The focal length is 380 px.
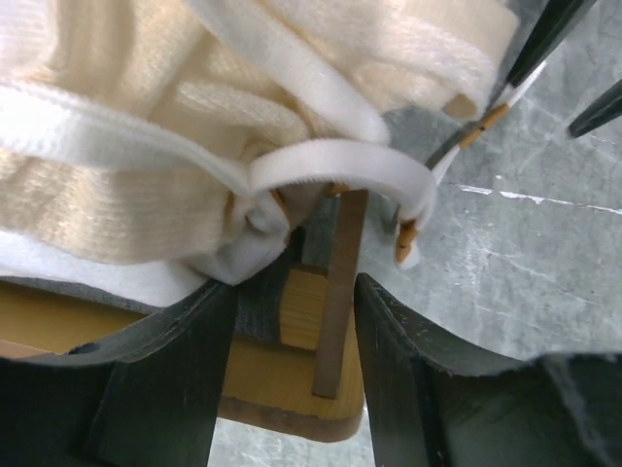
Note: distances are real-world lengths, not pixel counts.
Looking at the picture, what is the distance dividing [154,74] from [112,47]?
0.011 meters

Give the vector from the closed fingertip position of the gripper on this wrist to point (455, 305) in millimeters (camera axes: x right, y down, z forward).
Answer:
(91, 23, 73)

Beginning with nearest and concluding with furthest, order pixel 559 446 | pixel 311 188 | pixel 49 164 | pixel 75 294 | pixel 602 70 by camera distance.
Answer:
pixel 559 446 < pixel 49 164 < pixel 311 188 < pixel 75 294 < pixel 602 70

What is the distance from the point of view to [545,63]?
19.3 centimetres

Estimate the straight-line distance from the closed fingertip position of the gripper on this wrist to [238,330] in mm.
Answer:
30

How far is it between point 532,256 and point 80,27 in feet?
0.736

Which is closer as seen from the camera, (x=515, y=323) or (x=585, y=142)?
(x=585, y=142)

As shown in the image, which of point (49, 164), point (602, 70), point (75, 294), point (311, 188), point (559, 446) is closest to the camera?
point (559, 446)

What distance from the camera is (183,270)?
0.121 meters

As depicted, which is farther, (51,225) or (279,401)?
(279,401)

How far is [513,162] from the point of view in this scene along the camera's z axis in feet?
0.671

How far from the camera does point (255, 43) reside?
9.1cm

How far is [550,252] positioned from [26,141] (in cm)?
23.5

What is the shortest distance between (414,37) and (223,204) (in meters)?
0.068

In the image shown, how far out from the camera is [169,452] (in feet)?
0.271

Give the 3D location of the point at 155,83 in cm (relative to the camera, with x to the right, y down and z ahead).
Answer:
(-3.7, -3.7, 9.0)

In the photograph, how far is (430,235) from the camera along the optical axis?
217 millimetres

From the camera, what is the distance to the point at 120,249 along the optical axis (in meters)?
0.094

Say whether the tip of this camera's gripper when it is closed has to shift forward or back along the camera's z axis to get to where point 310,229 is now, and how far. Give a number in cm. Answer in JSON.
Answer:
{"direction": "forward", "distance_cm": 7.1}

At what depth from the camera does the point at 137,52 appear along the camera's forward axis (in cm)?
8.9

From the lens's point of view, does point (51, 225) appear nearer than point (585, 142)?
Yes

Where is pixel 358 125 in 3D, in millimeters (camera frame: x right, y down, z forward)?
(12, -28, 98)

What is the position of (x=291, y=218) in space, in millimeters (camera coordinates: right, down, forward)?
(-6, -6, 131)

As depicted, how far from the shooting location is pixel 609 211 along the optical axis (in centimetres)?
20.2

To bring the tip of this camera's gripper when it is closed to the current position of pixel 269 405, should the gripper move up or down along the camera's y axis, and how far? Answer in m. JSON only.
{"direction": "down", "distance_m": 0.039}

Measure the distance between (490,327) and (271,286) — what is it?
145 millimetres

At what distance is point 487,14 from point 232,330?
129 mm
